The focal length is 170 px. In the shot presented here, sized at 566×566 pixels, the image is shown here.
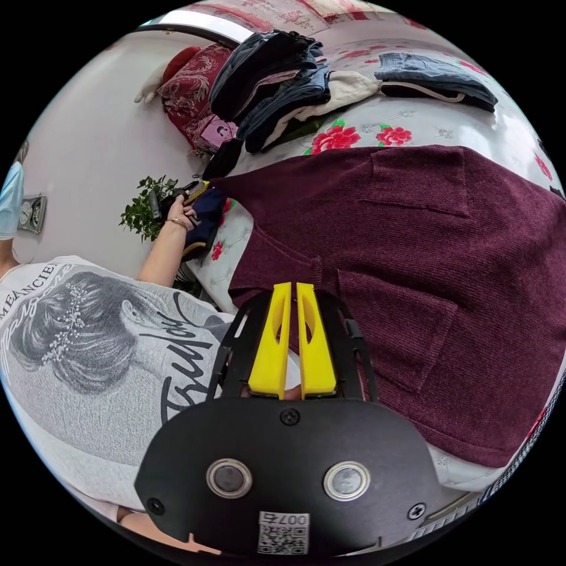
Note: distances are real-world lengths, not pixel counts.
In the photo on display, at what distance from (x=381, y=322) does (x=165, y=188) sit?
1279 mm

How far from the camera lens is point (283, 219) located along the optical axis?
0.44 meters

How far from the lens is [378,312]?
253mm

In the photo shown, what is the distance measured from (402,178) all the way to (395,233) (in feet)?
0.41

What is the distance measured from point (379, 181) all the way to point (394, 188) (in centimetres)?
3.6

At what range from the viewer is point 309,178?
0.40m

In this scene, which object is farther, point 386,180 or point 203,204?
point 203,204

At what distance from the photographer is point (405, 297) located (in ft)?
0.72

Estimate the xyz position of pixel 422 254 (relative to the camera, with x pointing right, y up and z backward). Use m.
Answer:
(0.233, 0.055, -0.210)

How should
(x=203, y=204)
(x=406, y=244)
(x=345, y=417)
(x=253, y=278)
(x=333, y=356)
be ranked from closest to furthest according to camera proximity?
(x=345, y=417)
(x=333, y=356)
(x=406, y=244)
(x=253, y=278)
(x=203, y=204)

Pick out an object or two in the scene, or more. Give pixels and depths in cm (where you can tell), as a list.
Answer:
- burgundy dress [424,247]: 21.0 cm
- floral bed sheet [413,127]

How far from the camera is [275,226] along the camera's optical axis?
452mm

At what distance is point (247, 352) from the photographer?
7.4 centimetres

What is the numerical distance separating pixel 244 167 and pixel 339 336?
944mm

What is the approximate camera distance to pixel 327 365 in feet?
0.22

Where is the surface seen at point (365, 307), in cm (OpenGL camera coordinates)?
(14.9, -3.4, -26.9)

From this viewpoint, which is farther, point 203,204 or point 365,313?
point 203,204

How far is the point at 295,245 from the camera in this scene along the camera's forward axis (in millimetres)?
395
